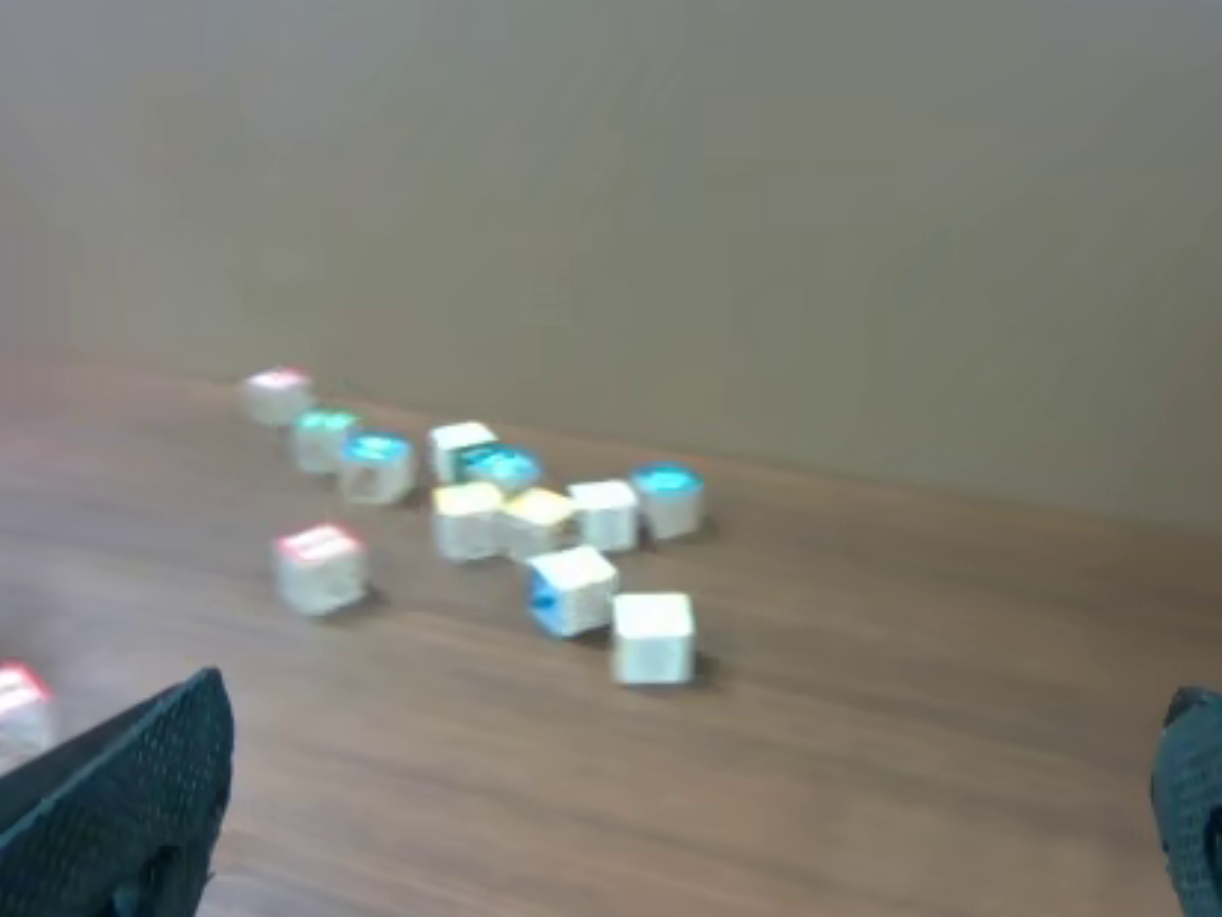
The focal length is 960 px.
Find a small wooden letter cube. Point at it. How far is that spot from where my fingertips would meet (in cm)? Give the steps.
Where the fingertips would meet: at (692, 735), depth ≈ 9.5 cm
Small wooden letter cube: at (321, 557), depth ≈ 45.5 cm
Forward = object depth − fingertip depth = 45.5 − 9.5 = 36.0 cm
Right of the fingertips ≈ -17.7 cm
Down from the fingertips ≈ 4.8 cm
Distance = √(forward² + right² + down²) = √(36.0² + (-17.7)² + 4.8²) = 40.4 cm
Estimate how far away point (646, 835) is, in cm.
34.7
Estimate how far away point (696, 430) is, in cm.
66.6
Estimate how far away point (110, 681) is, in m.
0.407
